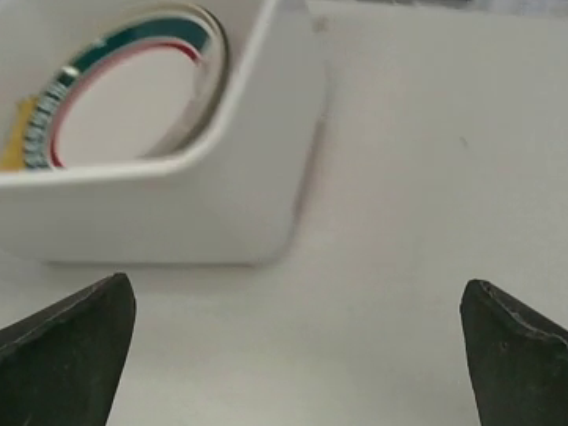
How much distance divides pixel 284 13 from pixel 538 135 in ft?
0.762

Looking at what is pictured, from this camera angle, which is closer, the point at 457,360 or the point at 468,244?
the point at 457,360

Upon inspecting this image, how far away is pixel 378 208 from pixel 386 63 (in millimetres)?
185

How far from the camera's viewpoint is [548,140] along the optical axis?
0.497m

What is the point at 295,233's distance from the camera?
0.541 metres

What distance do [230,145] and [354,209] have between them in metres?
0.157

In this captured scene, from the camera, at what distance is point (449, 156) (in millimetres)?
527

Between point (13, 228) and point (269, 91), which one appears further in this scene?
point (13, 228)

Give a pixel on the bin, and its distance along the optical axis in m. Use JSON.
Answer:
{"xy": [148, 201], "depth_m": 0.443}

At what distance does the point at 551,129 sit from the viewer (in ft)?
1.650

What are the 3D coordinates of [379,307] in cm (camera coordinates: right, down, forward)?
(7.3, 7.2, 46.5)

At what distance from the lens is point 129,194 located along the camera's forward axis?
43.8cm

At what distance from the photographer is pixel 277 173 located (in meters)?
0.495

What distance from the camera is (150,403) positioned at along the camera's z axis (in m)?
0.492

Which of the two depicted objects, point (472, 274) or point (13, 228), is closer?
point (472, 274)

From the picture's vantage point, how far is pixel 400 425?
40.6 centimetres

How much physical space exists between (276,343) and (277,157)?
0.145 metres

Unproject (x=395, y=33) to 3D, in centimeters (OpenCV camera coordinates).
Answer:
(11.9, -19.1, 65.3)
